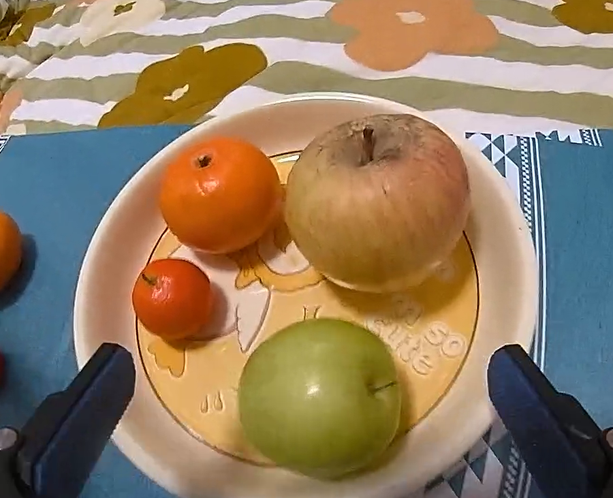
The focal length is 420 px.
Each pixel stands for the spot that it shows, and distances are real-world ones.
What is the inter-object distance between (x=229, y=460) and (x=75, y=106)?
0.778 meters

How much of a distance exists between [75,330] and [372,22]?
64.7 centimetres

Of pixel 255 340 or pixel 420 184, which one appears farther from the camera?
pixel 255 340

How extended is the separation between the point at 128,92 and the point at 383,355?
0.715m

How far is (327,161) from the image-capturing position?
0.147m

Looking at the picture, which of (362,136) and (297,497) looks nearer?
(297,497)

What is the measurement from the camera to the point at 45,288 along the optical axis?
0.737 feet

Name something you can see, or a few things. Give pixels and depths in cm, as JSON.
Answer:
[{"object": "small mandarin", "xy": [171, 298], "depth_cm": 16.5}, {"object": "cream plate", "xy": [503, 242], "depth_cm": 15.7}, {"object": "green apple", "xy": [319, 396], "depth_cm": 11.6}, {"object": "large orange", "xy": [218, 195], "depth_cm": 17.3}, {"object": "yellow-red apple", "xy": [376, 201], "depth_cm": 13.2}]

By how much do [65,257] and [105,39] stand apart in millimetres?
806

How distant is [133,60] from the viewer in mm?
720

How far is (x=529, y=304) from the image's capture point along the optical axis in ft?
0.442

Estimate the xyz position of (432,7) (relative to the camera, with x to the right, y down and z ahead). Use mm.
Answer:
(219, -415, 611)

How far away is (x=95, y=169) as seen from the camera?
274 mm

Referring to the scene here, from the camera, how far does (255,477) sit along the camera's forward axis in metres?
0.137

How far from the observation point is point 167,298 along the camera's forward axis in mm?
165

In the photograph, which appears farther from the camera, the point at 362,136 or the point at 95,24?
the point at 95,24

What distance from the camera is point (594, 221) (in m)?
0.173

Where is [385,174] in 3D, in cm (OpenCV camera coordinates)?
(2.6, -2.4, 13.3)
